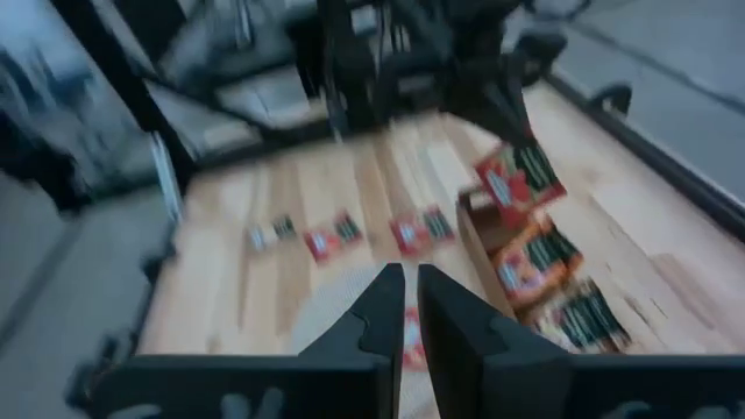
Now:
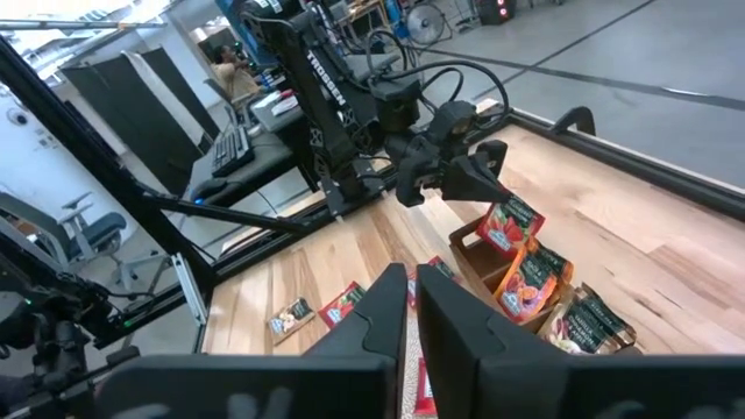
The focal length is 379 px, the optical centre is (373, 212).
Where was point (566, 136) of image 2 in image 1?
[598, 112]
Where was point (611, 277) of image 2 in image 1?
[608, 272]
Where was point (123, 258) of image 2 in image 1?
[89, 119]
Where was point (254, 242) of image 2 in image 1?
[240, 139]
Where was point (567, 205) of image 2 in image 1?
[583, 188]
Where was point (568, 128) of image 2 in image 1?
[603, 102]
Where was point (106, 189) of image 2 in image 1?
[83, 45]
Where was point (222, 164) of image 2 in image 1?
[218, 47]
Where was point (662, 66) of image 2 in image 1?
[694, 52]
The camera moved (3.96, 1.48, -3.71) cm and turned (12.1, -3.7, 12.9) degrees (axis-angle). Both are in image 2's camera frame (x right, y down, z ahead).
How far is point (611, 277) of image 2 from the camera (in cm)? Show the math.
Same point in image 1: (608, 272)
Lens distortion: small
With the camera's turn undone = (608, 272) rotated by (-12.1, 3.7, -12.9) degrees = (672, 299)
Disparity in x = 672 - 611 = 61 px
Pixels from centre = 672 - 373 = 299 px
Depth = (focal length · move right - pixels from centre · move ahead) / disparity = (379 · 3.96 - 299 · (-3.71)) / 61 = (1500.84 - (-1109.29)) / 61 = 2610.13 / 61 = 42.8 cm
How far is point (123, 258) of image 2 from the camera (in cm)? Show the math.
Same point in image 1: (89, 119)
Lens distortion: small
With the camera's turn undone = (89, 119) rotated by (-12.1, 3.7, -12.9) degrees = (124, 261)
Disparity in y = 261 - 258 = 3 px, too small to triangulate
Depth by eye ≈ 307.4 cm
